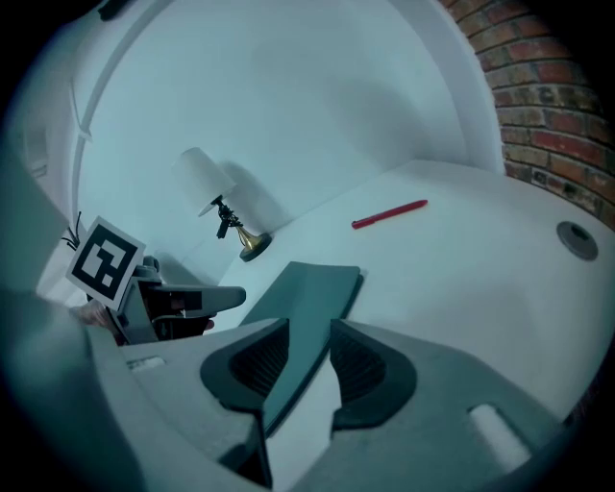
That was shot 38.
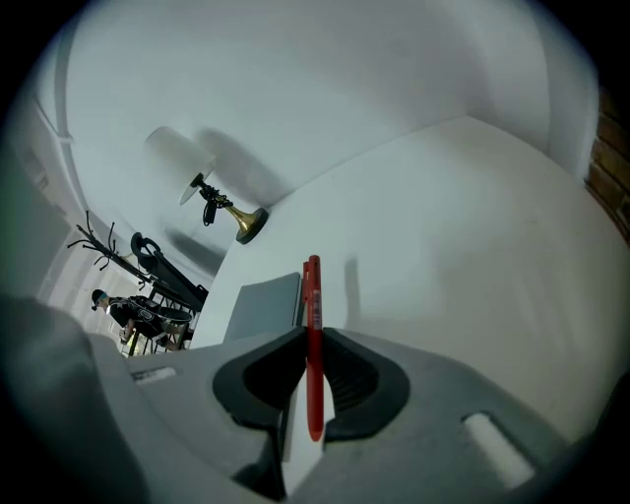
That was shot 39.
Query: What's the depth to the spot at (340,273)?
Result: 0.172m.
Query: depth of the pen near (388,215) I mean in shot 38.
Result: 0.241m.
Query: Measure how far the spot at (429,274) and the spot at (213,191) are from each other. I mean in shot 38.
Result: 0.482m.
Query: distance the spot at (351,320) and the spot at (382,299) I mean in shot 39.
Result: 0.037m.
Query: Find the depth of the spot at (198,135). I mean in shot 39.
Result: 0.294m.
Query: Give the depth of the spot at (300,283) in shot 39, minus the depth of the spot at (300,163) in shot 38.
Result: -0.266m.
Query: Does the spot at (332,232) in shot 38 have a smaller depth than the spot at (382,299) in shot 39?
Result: Nope.
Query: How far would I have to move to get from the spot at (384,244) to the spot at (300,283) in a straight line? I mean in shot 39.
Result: 0.108m.
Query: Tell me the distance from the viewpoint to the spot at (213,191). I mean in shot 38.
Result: 0.346m.
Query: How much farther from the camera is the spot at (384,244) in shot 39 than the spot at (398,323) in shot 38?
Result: 0.045m.
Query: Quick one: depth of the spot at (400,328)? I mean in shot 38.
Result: 0.109m.
